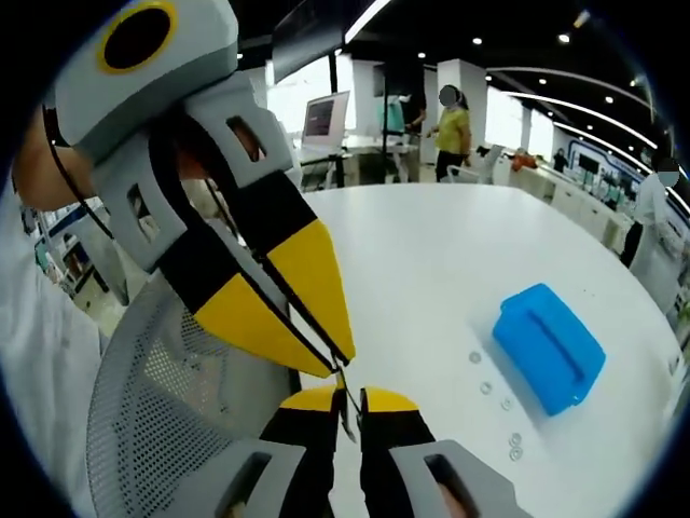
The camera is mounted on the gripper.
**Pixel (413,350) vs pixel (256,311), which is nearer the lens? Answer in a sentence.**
I'd say pixel (256,311).

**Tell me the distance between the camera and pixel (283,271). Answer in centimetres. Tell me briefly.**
About 6.4 cm.

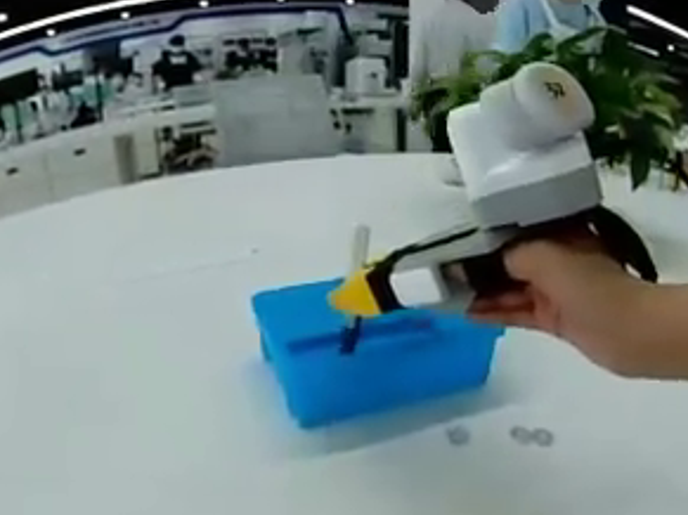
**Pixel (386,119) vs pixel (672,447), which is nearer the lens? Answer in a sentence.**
I'd say pixel (672,447).

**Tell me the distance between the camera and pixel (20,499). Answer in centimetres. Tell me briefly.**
About 25.4 cm.

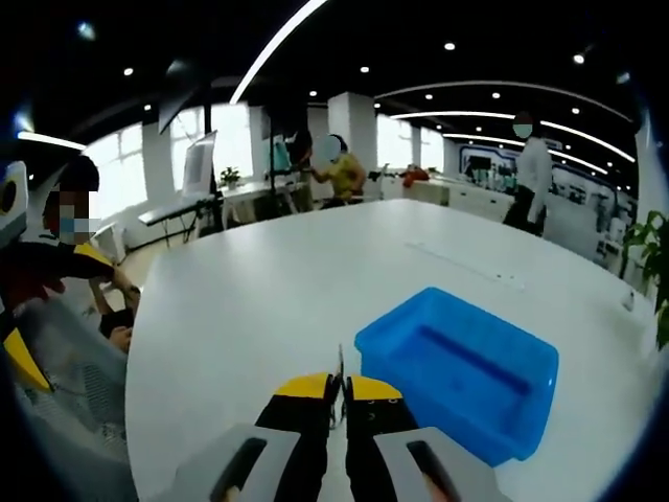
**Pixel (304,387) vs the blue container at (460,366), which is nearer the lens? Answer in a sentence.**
I'd say pixel (304,387).

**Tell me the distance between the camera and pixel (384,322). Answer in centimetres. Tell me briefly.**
About 18.9 cm.

